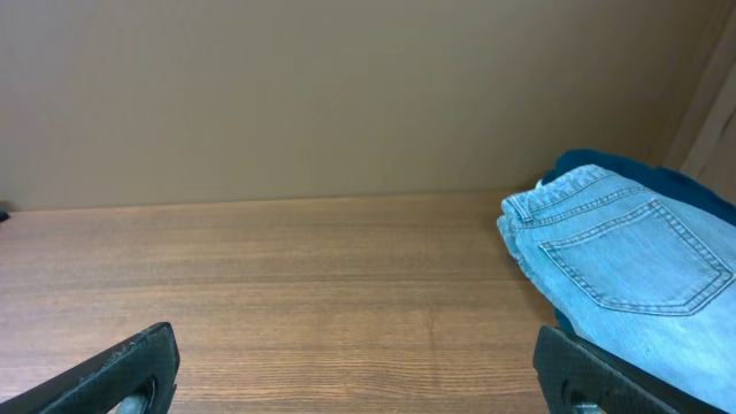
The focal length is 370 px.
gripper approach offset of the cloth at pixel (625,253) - 10.1 in
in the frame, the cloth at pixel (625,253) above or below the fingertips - above
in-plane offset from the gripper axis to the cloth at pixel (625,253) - 10.5 in right, 5.2 in down
